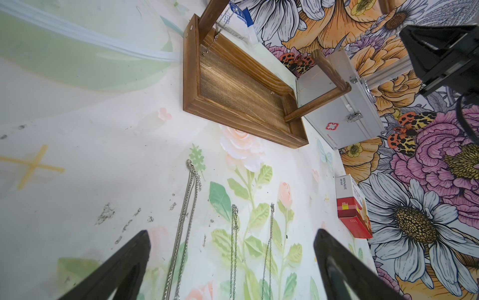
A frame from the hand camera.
need to line up on the brown wooden jewelry display stand at (233, 93), how much each way
Measure in m. Number only. Count right and down as positive.
(-0.001, -0.026)
If the hand keeps moving straight where it points, how far until the fingertips are level with the brown wooden jewelry display stand at (233, 93) in m? Number only.
0.269
